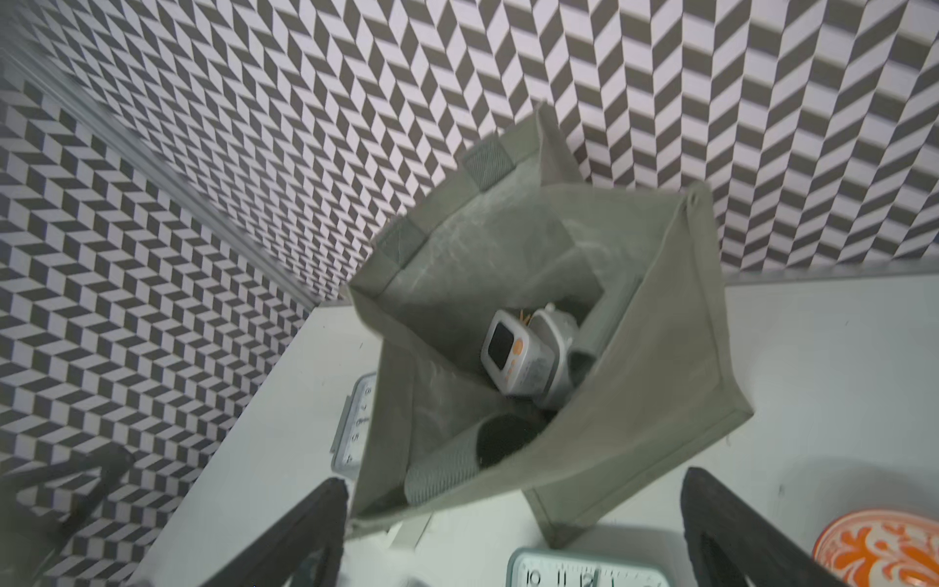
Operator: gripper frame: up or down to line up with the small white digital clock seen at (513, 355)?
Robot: Down.
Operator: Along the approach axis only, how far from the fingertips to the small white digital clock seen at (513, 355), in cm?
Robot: 21.9 centimetres.
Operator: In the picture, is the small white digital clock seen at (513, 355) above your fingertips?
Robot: Yes.
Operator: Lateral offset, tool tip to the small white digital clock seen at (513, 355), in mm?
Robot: Right by 23 millimetres.
